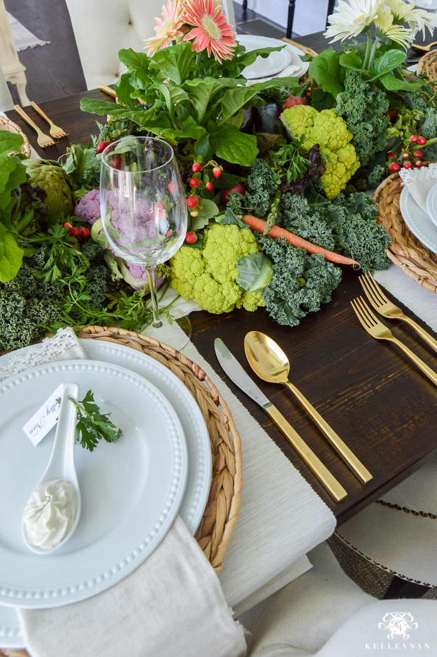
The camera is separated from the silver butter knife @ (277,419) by 502 mm.
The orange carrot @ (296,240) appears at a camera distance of 620 mm.
